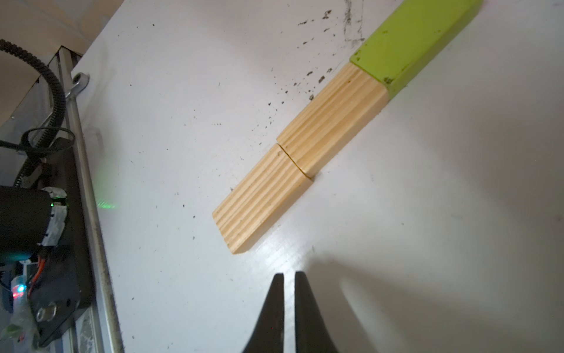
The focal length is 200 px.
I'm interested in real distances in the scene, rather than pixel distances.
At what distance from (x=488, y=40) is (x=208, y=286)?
207mm

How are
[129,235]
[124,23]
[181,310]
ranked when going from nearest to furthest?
[181,310], [129,235], [124,23]

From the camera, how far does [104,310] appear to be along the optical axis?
6.21 inches

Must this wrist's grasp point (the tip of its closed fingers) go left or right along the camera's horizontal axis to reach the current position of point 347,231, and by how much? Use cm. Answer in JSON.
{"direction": "right", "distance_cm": 3.3}

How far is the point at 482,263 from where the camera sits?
3.32 inches

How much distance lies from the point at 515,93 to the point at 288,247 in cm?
13.3

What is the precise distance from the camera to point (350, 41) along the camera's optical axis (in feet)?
0.427

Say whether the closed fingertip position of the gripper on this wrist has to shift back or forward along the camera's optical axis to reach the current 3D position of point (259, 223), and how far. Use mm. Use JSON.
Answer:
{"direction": "forward", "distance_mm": 20}

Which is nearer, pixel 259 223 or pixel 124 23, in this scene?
pixel 259 223

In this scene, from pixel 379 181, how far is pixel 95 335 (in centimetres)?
23.9

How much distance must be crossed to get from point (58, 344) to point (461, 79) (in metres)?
0.346

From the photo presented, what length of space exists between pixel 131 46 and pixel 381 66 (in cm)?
29.0

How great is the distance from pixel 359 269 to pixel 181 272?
0.120m

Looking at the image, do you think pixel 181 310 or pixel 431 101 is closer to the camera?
pixel 431 101

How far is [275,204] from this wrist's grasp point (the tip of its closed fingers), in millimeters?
39

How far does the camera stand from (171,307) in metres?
0.137

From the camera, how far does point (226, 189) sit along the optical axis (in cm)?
14.1

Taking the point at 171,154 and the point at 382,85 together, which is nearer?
the point at 382,85

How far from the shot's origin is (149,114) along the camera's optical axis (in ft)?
0.645

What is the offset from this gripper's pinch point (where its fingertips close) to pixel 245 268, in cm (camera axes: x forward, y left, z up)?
(2.8, 2.6, -0.4)

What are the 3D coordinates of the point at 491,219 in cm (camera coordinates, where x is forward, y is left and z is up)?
(8.6, -9.0, -1.9)

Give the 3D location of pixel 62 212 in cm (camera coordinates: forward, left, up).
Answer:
(18.8, 21.3, -3.5)

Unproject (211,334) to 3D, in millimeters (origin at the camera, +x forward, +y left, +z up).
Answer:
(122, 46, -93)

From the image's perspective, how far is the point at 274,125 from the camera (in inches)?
5.43

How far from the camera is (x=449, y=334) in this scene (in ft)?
0.273

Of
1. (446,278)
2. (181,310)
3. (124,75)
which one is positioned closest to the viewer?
(446,278)

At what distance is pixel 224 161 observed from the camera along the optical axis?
0.147 meters
